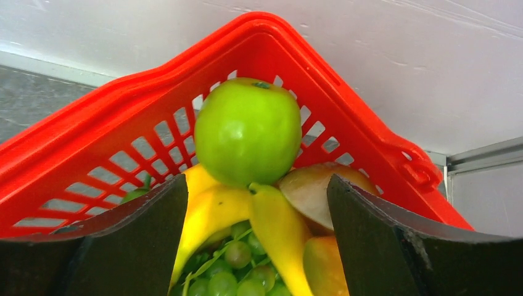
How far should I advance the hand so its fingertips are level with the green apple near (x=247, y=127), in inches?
1.2 in in the pointing direction.

